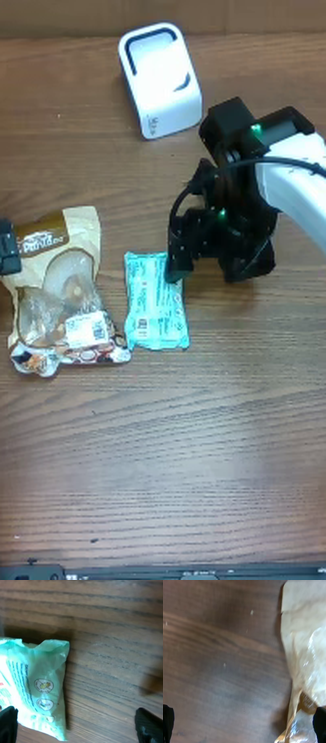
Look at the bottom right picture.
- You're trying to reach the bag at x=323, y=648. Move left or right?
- For alignment with the bag at x=323, y=648, the direction of travel is right.
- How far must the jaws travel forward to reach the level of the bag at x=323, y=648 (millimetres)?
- The forward distance from the fingertips along the gripper's pointing direction to the bag at x=323, y=648 is 42 millimetres.
